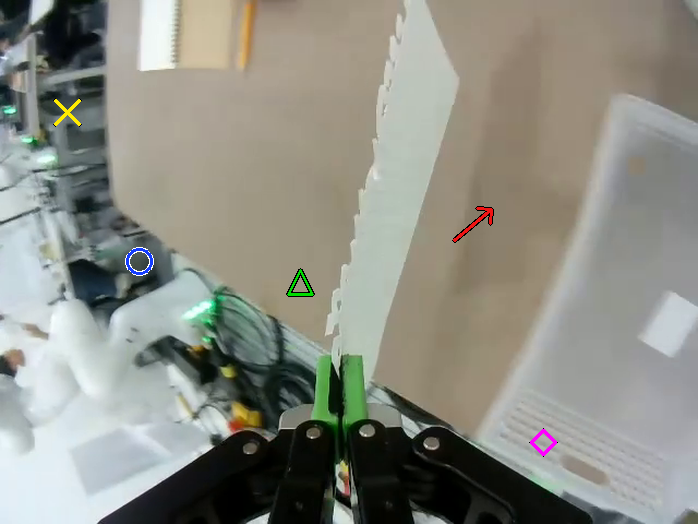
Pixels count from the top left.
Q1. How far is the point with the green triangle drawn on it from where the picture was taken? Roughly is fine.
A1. About 50 cm.

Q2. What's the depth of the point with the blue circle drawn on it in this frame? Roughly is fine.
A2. About 310 cm.

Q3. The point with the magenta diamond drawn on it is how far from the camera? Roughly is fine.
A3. About 30 cm.

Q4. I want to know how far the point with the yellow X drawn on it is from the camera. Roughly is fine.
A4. About 175 cm.

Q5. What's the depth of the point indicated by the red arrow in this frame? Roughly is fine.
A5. About 31 cm.

